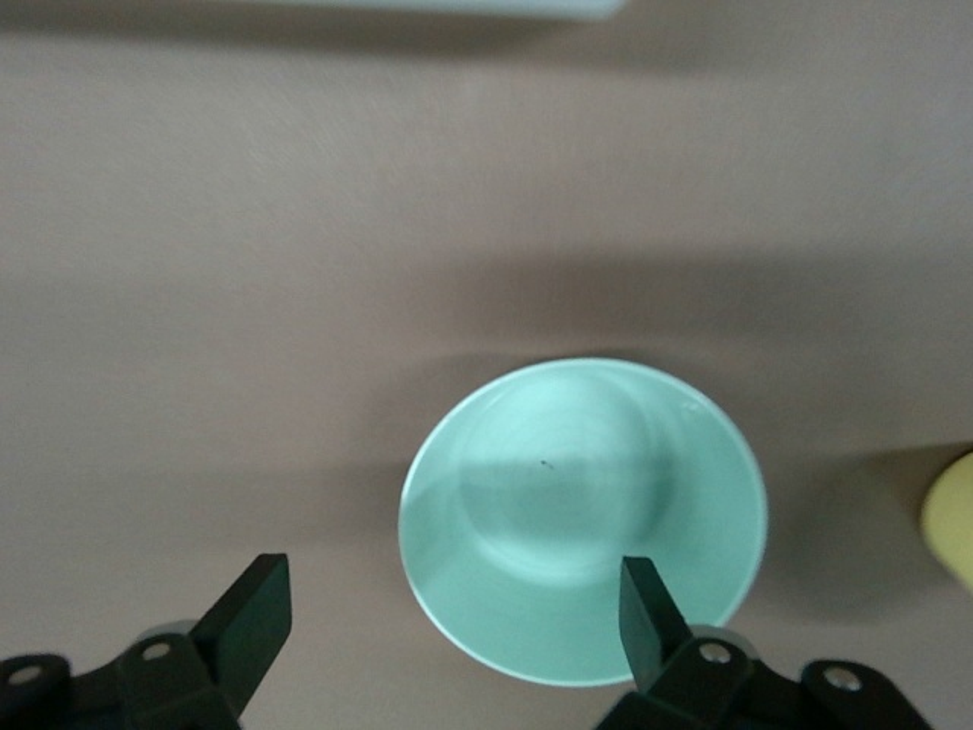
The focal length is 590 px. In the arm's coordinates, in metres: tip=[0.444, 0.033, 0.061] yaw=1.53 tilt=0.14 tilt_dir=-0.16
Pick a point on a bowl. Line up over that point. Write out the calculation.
Bowl: pixel (575, 464)
Where the gripper would land: (468, 484)
Error right in the image ≈ 0.043 m
Error up in the image ≈ 0.008 m
Image right, in the arm's axes = (cos(yaw), sin(yaw)) = (cos(1.53), sin(1.53)) = (0.041, 0.999)
Image up, in the arm's axes = (-sin(yaw), cos(yaw)) = (-0.999, 0.041)
Move = error right × image right + error up × image up = 0.043 × (0.041, 0.999) + 0.008 × (-0.999, 0.041) = (-0.006, 0.043) m
New position = tip + move = (0.444, 0.033) + (-0.006, 0.043) = (0.438, 0.076) m
Length of the move = √((-0.006)² + 0.043²) = 0.043 m
Already lined up (within 0.02 m)? 0.043 ≥ 0.02, so no
